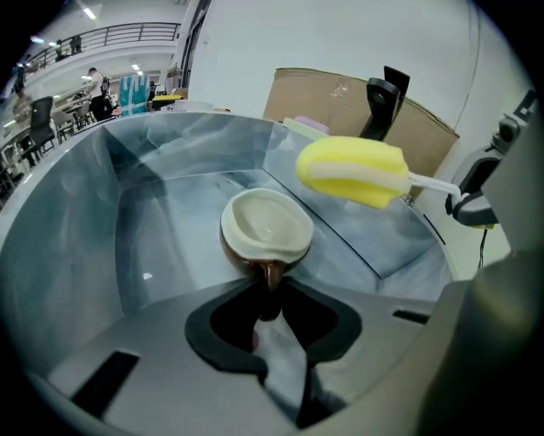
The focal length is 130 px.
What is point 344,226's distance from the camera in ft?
0.762

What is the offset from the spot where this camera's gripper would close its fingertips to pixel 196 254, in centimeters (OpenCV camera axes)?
(-9.6, -0.8, 2.6)

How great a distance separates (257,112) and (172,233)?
628 millimetres

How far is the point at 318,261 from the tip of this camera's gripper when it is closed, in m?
0.105

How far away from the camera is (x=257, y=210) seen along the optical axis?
15.1 centimetres

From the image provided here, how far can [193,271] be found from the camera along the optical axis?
0.398 ft

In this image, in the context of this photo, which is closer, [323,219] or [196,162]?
[196,162]

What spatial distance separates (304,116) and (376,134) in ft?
0.867

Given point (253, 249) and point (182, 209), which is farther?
point (182, 209)

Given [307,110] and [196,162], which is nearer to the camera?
[196,162]

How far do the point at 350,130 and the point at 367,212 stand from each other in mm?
237

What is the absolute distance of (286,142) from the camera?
26.9 centimetres

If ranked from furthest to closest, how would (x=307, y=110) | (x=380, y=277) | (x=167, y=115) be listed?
(x=307, y=110)
(x=380, y=277)
(x=167, y=115)

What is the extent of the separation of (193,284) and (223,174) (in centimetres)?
23.9

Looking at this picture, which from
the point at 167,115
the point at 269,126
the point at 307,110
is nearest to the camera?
the point at 167,115

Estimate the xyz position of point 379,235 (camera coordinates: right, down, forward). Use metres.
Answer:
(0.190, 0.034, 0.183)

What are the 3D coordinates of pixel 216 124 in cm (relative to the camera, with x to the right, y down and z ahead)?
(-10.0, -16.9, 19.7)

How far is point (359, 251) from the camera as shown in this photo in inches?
8.70

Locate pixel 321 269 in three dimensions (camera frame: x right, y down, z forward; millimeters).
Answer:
(77, 82, 178)

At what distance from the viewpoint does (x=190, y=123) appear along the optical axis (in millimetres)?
167

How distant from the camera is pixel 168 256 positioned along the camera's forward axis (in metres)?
0.120

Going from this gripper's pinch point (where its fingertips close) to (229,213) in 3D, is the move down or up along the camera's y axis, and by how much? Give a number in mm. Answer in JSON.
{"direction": "up", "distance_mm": 56}

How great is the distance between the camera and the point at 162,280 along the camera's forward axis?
0.100 m

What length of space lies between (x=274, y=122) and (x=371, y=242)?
0.336 metres

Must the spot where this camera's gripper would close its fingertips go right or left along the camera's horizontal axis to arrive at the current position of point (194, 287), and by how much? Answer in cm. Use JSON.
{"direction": "left", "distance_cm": 8.6}

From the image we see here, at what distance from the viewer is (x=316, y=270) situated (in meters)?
0.174

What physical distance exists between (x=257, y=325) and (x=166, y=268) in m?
0.113
